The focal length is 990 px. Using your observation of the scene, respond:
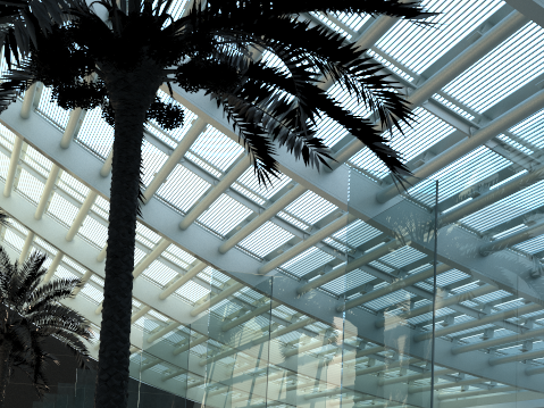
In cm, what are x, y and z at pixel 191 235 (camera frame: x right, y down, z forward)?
(-167, 68, 2066)

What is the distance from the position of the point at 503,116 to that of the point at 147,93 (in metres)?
5.11

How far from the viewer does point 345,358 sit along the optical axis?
16.3 ft

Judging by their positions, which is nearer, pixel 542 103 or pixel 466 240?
pixel 466 240

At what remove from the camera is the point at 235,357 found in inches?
304

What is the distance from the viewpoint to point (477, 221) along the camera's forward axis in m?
4.90

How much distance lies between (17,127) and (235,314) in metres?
13.4

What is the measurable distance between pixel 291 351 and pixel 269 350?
53 cm

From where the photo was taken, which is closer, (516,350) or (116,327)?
(516,350)

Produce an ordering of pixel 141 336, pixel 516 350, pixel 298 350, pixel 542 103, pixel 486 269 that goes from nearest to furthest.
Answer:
pixel 516 350, pixel 486 269, pixel 298 350, pixel 542 103, pixel 141 336

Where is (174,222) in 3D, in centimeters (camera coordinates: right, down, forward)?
(-202, 40, 2062)

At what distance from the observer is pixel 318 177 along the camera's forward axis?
595 inches

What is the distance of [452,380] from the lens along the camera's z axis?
489cm

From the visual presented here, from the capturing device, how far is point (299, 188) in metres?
16.2

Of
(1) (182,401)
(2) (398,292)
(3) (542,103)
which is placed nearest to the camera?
(2) (398,292)

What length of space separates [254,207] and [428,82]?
6636 mm

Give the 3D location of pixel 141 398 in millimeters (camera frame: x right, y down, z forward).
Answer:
(-1373, 2039, 10232)

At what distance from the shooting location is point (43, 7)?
22.3 feet

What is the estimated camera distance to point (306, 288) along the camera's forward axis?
7.18 metres

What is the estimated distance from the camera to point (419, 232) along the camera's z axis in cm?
528

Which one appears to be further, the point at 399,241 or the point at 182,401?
the point at 182,401

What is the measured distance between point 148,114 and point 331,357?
12.2 ft

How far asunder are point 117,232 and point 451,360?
13.1 ft
